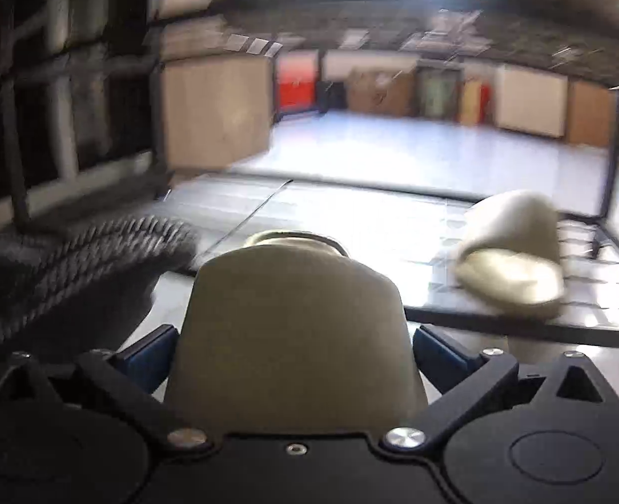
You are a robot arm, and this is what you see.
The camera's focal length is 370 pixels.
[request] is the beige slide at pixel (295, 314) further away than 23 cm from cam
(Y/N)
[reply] N
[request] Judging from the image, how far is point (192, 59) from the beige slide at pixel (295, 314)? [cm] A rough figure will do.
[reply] ~59 cm
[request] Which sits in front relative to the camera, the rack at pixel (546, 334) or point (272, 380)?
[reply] Point (272, 380) is closest.
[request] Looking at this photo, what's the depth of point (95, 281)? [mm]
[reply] Looks like 221 mm.
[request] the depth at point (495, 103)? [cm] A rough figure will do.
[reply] I'd estimate 227 cm.
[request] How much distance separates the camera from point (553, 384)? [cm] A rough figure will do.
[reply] Roughly 7 cm.
